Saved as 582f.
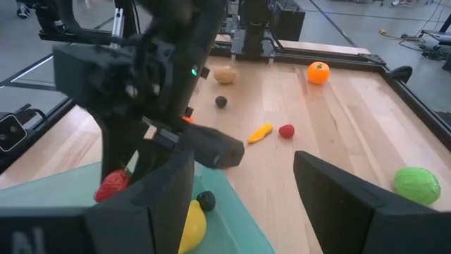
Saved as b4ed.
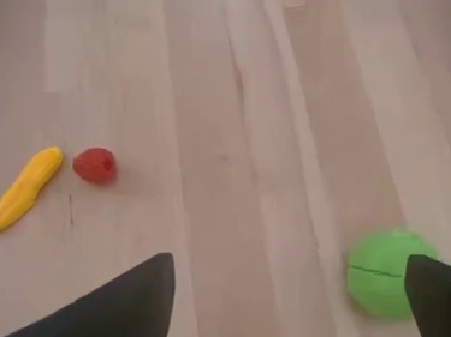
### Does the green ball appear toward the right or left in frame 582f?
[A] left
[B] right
[B] right

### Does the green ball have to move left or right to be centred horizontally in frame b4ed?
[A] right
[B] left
[B] left

